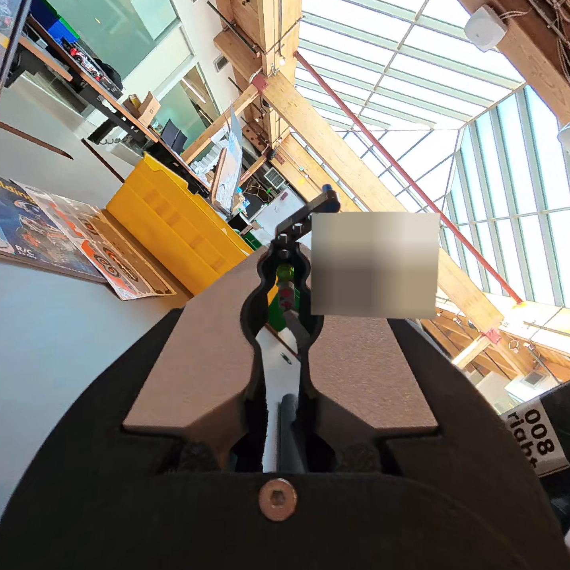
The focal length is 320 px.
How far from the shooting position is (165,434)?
65 mm

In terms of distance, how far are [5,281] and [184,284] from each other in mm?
277

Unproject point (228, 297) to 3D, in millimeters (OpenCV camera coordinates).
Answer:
(-18, 4, 101)

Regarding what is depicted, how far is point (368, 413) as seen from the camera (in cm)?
6.7

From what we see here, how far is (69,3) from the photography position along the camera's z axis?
12.916 ft

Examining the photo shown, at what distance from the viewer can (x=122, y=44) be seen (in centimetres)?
490.3

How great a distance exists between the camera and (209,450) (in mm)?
61

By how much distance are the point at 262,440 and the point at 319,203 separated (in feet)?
0.76

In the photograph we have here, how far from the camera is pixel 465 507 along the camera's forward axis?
0.174 ft

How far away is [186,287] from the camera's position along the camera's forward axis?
48.8cm

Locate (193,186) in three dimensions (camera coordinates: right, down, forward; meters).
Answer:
(-1.273, -1.381, 4.445)

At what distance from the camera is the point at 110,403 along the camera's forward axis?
0.230 ft

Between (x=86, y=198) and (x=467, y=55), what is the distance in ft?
20.02

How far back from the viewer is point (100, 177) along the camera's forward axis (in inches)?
23.32

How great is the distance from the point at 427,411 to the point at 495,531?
0.069ft

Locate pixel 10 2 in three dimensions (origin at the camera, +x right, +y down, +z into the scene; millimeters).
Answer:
(-209, -215, 239)
